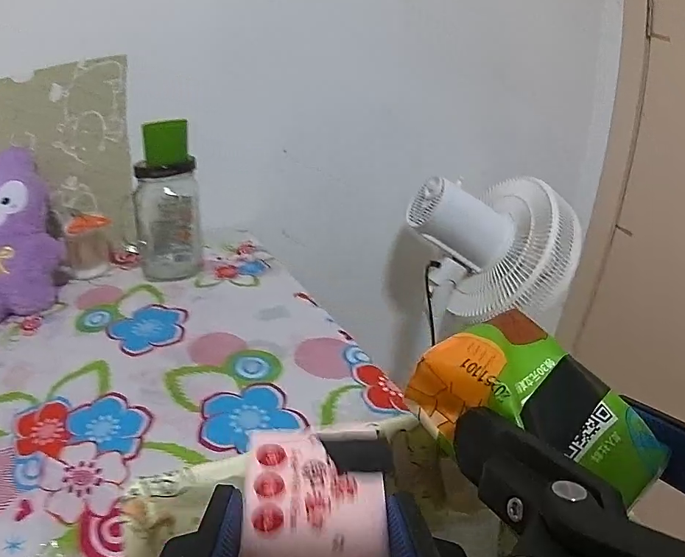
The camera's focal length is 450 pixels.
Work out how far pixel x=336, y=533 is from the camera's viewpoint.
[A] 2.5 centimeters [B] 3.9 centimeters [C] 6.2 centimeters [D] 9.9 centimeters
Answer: [D]
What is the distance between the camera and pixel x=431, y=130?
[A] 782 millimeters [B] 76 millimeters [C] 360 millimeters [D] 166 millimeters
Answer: [A]
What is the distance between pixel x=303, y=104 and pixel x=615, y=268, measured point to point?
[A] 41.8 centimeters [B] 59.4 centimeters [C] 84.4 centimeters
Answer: [C]
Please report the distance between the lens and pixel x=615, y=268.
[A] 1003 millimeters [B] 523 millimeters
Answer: [A]
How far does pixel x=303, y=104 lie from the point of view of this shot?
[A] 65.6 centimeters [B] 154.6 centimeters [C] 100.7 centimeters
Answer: [A]
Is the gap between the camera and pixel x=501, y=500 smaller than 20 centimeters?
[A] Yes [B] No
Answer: [A]
